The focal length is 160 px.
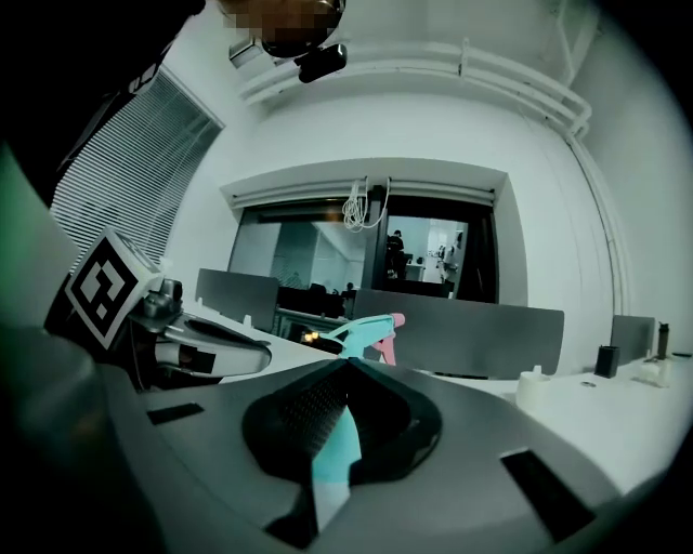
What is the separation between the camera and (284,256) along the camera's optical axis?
1.547 m

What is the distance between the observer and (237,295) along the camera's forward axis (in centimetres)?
75.2

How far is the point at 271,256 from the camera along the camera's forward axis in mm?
1609

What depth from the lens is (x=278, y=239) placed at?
5.203 feet

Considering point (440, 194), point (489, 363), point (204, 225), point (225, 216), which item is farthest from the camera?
point (225, 216)

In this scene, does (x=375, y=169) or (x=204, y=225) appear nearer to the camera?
(x=375, y=169)

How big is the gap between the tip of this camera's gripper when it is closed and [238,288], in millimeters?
854

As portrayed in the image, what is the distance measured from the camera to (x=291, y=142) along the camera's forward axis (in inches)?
40.74

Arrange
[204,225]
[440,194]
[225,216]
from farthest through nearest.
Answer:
[225,216] > [204,225] > [440,194]

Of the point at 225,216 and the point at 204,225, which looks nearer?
the point at 204,225

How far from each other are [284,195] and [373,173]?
707mm

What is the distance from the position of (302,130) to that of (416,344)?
164.4 centimetres

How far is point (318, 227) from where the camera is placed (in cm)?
142.3

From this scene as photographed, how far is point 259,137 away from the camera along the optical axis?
1201 mm

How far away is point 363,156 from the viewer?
83.2 cm

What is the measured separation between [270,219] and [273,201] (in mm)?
422

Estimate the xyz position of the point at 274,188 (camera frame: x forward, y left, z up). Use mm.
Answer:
(1178, 599, 743)

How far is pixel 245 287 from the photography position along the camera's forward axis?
29.16 inches

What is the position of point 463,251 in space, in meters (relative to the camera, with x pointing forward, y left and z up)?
(1.120, -0.912, 0.218)

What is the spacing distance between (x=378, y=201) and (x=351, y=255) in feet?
1.392

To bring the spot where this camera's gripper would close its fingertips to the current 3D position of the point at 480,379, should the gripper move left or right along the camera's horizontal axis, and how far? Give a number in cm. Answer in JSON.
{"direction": "right", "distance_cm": 43.9}

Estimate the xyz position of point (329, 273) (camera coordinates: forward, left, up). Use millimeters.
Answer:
(1355, 149, 51)

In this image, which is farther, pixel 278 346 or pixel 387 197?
pixel 387 197

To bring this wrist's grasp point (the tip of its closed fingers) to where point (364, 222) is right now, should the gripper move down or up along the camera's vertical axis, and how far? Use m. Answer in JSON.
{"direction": "up", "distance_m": 0.428}

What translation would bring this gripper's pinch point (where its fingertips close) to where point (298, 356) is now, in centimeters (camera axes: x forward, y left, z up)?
(39.2, 15.5, -20.1)

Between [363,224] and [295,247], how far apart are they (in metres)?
0.808

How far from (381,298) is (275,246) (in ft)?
4.655
